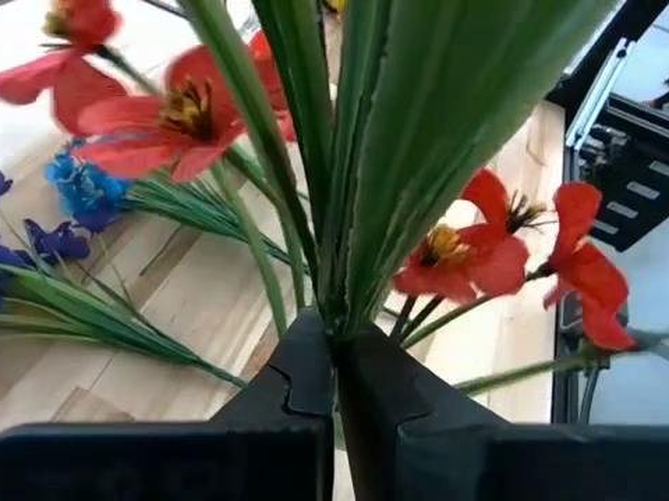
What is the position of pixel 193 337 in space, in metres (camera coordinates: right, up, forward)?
(-0.103, -0.063, 0.320)

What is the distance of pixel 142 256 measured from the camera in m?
0.349

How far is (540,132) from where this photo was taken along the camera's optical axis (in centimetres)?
64.5

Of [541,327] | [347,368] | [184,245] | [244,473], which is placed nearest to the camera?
[244,473]

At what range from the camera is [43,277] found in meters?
0.279

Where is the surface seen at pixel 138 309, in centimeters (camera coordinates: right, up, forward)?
(-14.5, -4.4, 32.1)

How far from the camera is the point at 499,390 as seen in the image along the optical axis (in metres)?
0.366

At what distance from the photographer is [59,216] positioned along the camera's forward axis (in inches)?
13.81

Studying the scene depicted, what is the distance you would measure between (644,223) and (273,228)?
66.4 cm

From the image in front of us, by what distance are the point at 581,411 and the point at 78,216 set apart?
40.9 cm

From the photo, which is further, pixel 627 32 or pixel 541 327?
pixel 627 32

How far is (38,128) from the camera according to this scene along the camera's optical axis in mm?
402

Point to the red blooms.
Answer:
(459, 251)

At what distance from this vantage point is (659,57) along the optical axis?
10.196 ft

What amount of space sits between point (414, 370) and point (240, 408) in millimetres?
29

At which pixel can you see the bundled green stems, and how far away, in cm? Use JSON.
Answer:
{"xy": [326, 306], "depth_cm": 9.2}

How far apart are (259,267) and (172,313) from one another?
7.8 centimetres

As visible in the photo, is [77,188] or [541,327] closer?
[77,188]

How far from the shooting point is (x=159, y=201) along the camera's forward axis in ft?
1.150
